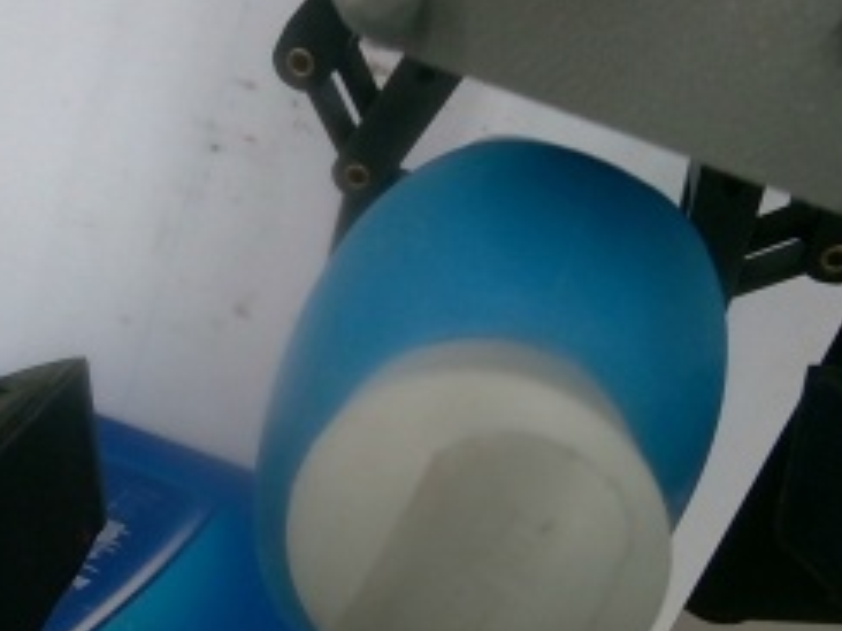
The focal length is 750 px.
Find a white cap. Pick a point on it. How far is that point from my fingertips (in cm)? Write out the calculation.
Where the fingertips would meet: at (431, 382), depth ≈ 11.2 cm
White cap: at (481, 532), depth ≈ 4.9 cm
Ahead = object depth - fingertip depth = 4.9 - 11.2 = -6.3 cm
Right of the fingertips ≈ -0.3 cm
Down from the fingertips ≈ 0.6 cm
Distance = √(ahead² + right² + down²) = √((-6.3)² + (-0.3)² + 0.6²) = 6.3 cm
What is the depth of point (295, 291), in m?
0.356
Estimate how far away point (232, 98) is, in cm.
33.8
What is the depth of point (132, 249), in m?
0.359
